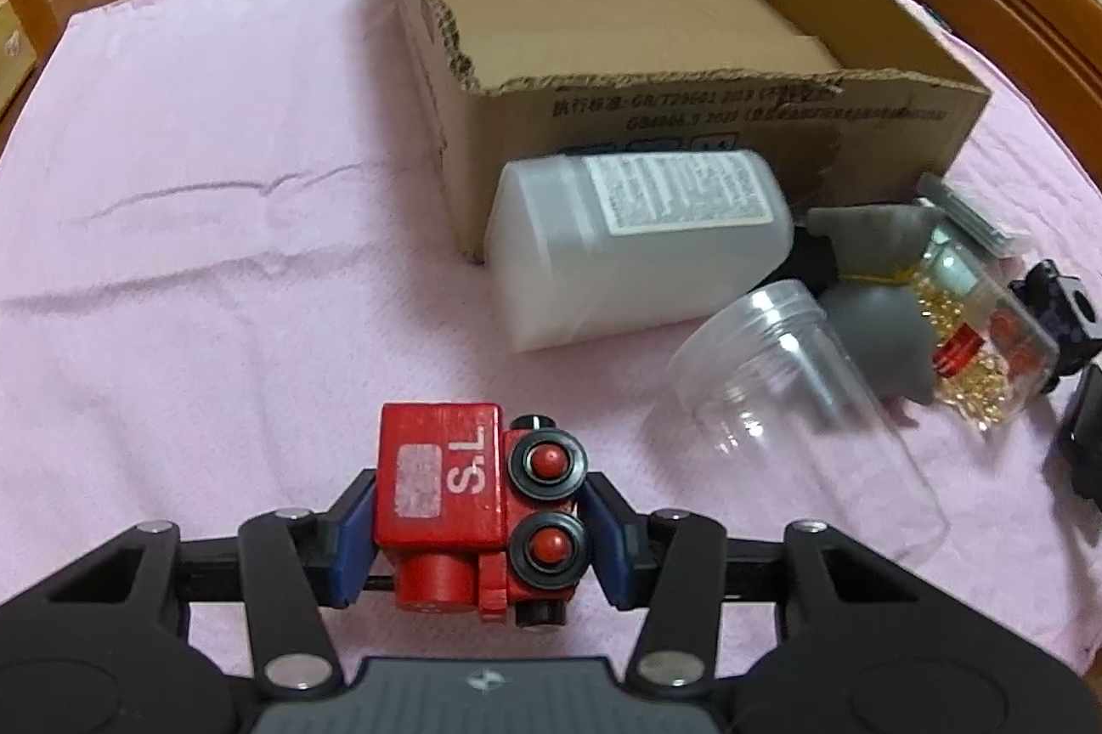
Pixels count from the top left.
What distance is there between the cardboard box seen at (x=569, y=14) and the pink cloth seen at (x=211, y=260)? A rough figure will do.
The distance of the cardboard box seen at (x=569, y=14) from the pink cloth seen at (x=211, y=260) is about 23 centimetres.
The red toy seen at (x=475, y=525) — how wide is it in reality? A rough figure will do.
The real-world width of the red toy seen at (x=475, y=525) is close to 4 centimetres.
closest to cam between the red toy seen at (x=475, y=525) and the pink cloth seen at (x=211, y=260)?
Between the red toy seen at (x=475, y=525) and the pink cloth seen at (x=211, y=260), the one more in the foreground is the red toy.
